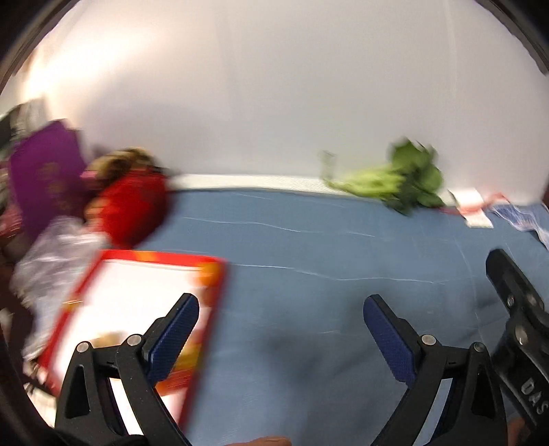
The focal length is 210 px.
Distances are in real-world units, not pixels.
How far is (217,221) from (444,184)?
1.456 feet

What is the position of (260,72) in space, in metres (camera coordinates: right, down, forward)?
(-0.034, -0.283, 0.285)

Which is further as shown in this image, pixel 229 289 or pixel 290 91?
pixel 290 91

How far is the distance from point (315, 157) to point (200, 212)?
0.771 feet

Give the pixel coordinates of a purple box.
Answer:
(47, 175)

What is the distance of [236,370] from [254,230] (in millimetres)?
193

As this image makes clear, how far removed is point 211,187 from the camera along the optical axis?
399 millimetres

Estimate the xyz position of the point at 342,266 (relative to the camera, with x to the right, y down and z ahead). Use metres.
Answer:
(0.076, 0.037, 0.242)

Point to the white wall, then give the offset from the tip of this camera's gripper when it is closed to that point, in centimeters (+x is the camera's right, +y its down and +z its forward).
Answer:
(274,102), offset (-0.9, -27.1, 19.2)

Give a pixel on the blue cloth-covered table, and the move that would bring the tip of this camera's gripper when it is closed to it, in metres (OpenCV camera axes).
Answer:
(308, 247), offset (0.038, -0.019, 0.139)

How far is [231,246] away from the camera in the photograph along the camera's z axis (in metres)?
0.29

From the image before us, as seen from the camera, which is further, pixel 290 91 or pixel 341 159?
pixel 341 159

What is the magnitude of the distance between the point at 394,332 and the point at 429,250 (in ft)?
0.73

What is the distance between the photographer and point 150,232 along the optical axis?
335 millimetres

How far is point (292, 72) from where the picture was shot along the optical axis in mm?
276

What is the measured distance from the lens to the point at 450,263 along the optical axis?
209mm

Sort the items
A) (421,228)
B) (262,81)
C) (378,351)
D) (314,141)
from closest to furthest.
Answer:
(378,351) → (421,228) → (262,81) → (314,141)

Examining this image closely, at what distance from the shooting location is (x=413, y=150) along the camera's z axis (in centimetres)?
28.2

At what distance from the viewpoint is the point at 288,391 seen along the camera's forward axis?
0.483ft

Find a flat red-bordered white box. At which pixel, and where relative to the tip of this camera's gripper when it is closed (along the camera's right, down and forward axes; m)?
(137, 308), offset (-0.185, 0.061, 0.087)

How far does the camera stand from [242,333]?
19.6 cm
